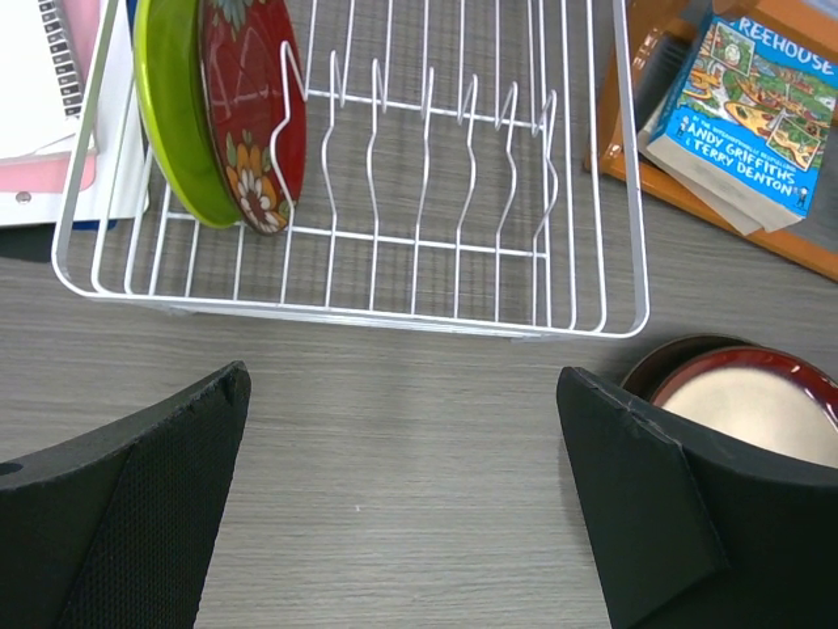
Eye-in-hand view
Counting only the direction the gripper points, the dish rack at (449, 212) is ahead of the jaw tips by 9 in.
The red floral plate at (242, 32) lies ahead of the gripper tips, along the gripper axis, by 9 in.
The dark-red-rimmed cream plate at (761, 396) sits 14 in from the gripper's fingertips.
Looking through the camera, the small lime green plate at (166, 66) is about 9 in away.
To center on the dish rack at (449, 212), the arm must translate right.
To be in line with the small lime green plate at (166, 66), the fingertips should slide 5 in to the left.
